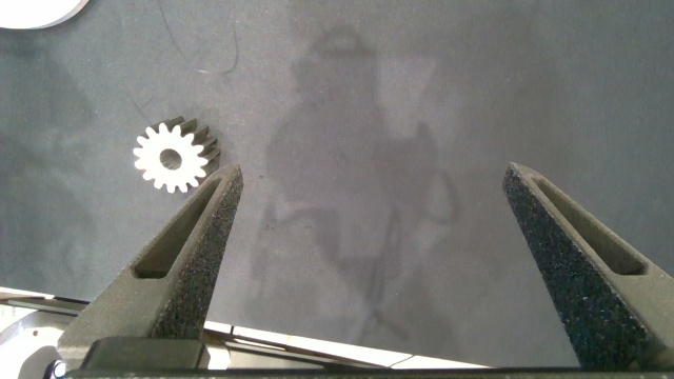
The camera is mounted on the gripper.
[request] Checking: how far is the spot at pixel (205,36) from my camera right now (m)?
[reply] Close to 0.236 m.
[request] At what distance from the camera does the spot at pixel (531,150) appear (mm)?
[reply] Its depth is about 270 mm.
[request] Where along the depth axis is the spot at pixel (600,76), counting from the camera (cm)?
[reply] Somewhere near 25.0 cm.
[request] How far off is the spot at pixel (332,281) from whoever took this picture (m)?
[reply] Roughly 0.313 m.
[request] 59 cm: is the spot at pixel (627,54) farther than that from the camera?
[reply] no
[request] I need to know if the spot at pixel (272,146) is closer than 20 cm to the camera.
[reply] no
